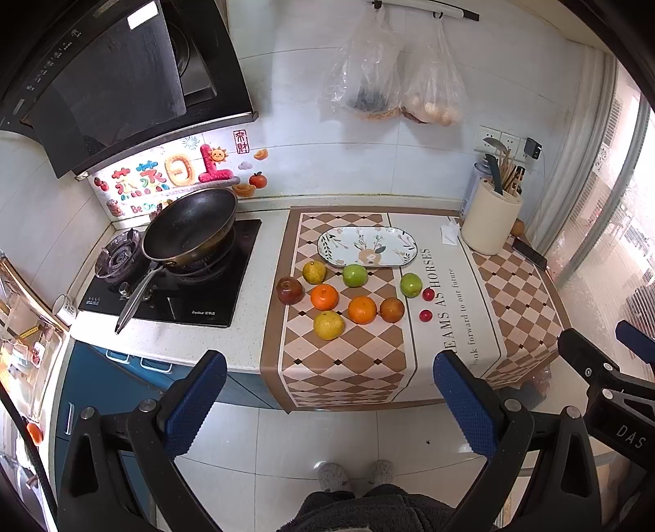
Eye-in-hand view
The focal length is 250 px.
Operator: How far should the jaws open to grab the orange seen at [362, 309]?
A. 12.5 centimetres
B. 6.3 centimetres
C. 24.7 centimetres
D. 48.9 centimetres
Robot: B
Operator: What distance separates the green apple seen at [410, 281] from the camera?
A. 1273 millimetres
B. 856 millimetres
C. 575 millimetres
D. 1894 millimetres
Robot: C
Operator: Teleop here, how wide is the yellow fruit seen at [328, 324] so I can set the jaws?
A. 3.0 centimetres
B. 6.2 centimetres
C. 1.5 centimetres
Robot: B
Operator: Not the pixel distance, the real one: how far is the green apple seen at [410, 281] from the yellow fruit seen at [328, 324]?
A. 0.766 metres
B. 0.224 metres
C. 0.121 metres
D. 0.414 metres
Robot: B
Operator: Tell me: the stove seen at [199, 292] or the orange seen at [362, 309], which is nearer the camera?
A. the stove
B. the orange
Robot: B
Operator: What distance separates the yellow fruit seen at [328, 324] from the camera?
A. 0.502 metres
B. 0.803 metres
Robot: A
